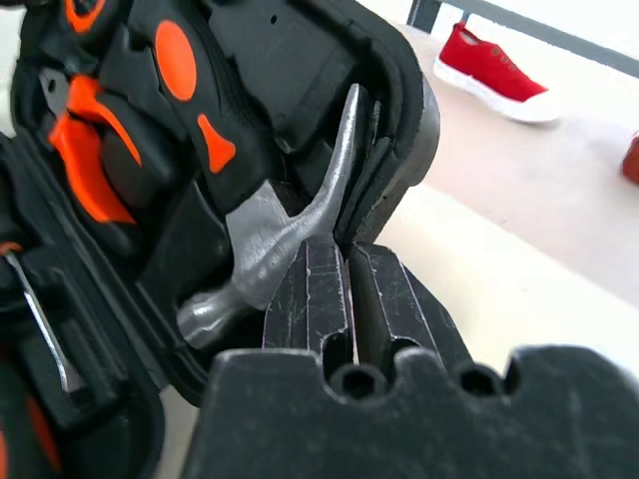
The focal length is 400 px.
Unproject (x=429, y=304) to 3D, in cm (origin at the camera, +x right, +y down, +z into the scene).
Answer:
(2.1, 1.2, 7.2)

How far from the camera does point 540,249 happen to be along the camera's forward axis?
0.299 m

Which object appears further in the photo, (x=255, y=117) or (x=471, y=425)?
(x=255, y=117)

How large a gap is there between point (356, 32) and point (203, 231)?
3.08 inches

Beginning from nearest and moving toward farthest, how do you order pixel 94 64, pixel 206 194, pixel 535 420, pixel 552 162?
pixel 535 420
pixel 206 194
pixel 94 64
pixel 552 162

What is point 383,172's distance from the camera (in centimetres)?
10.1

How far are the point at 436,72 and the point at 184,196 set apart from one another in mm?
435

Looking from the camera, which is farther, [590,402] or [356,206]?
[356,206]

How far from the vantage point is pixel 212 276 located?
0.134 metres

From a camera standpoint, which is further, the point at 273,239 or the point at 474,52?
the point at 474,52

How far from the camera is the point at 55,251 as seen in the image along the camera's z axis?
0.602 feet

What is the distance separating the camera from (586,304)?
26.4 centimetres

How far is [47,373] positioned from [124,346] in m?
0.029

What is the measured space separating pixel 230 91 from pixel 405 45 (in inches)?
2.67

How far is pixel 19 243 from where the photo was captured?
19.2 cm

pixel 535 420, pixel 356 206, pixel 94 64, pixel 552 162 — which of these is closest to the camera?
pixel 535 420

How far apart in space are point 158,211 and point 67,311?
2.30 inches

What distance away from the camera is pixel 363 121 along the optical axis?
0.345 feet

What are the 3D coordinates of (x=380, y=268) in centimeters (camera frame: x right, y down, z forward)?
(1.4, 0.7, 8.3)

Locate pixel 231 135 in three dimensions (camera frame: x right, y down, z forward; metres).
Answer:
(-0.029, -0.035, 0.135)

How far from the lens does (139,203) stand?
172mm

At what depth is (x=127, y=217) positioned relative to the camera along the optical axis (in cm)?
17.8

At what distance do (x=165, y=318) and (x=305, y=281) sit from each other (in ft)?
0.300
